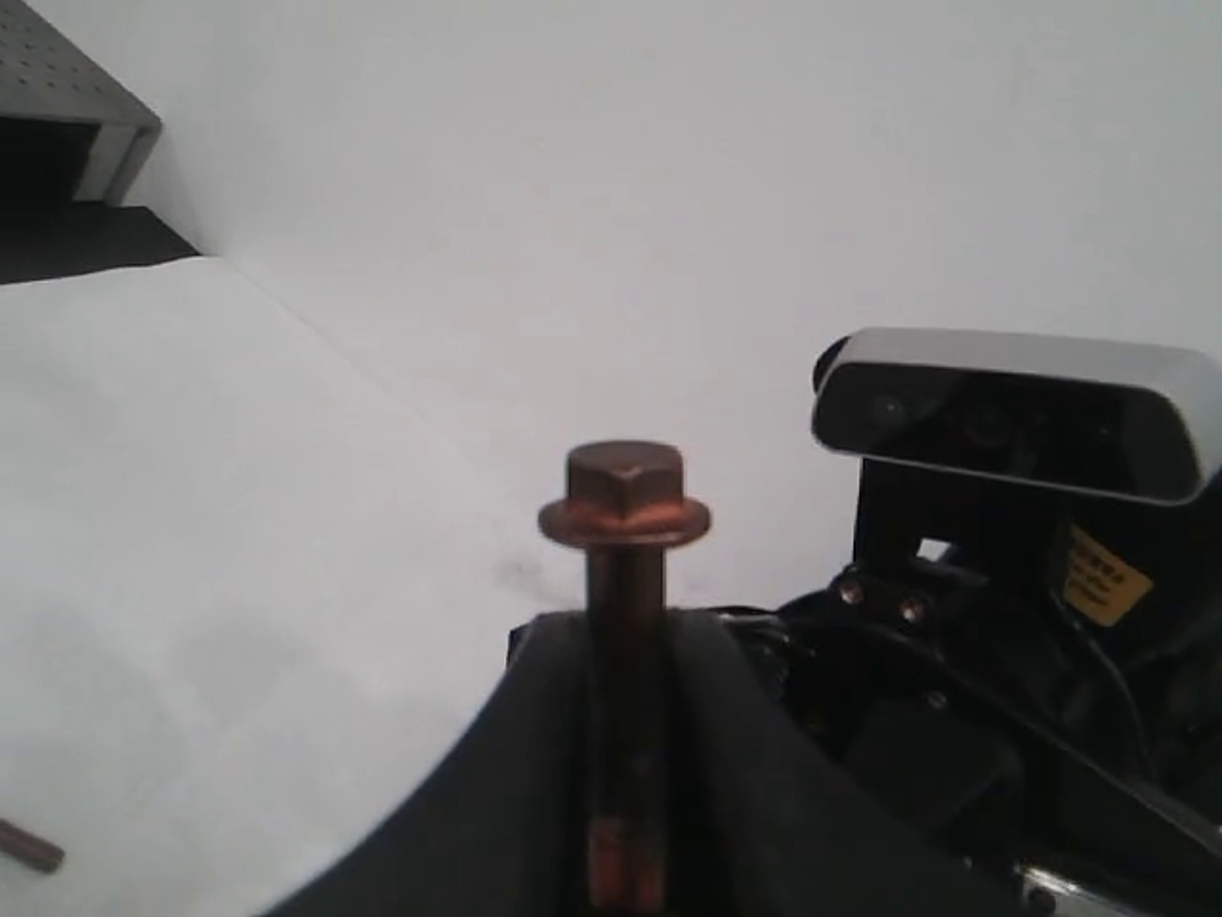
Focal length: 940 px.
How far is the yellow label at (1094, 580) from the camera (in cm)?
21.0
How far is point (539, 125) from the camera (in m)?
0.661
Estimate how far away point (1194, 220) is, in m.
0.551
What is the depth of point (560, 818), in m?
0.079
